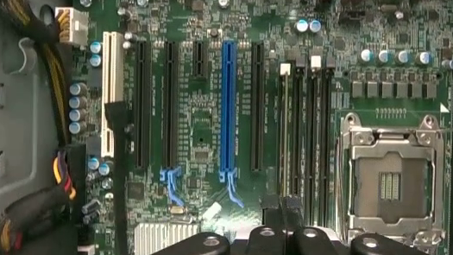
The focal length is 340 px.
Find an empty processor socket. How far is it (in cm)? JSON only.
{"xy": [387, 181], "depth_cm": 24.1}
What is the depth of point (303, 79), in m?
0.242
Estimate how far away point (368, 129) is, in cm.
24.0
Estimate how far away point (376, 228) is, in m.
0.239
